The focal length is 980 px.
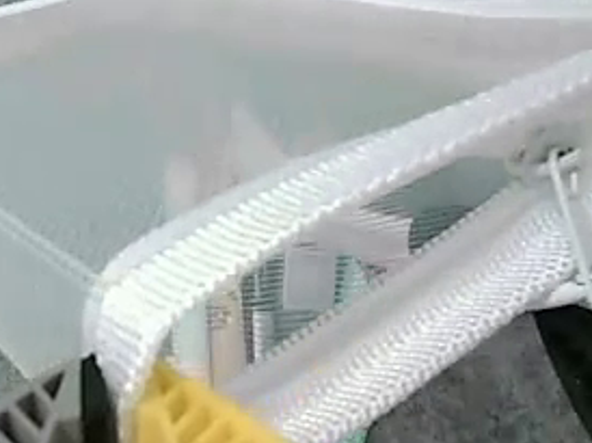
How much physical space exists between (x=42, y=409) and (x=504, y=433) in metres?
0.24

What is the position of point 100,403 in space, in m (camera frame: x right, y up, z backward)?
(-0.023, -0.022, -0.115)

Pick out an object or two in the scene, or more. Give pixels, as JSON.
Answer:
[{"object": "translucent white pouch", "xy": [139, 135]}]

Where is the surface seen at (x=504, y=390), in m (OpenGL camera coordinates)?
(0.066, -0.054, -0.325)

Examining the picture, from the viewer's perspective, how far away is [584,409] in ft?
0.53

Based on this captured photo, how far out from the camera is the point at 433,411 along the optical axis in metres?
0.32

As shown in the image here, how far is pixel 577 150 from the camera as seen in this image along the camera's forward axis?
0.16m

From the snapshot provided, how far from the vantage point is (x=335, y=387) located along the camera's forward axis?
0.14 meters

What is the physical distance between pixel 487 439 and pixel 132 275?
0.22 meters

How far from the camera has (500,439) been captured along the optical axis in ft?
1.06

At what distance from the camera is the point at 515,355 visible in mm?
328

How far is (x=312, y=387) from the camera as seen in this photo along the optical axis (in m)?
0.14

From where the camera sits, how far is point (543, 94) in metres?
0.14
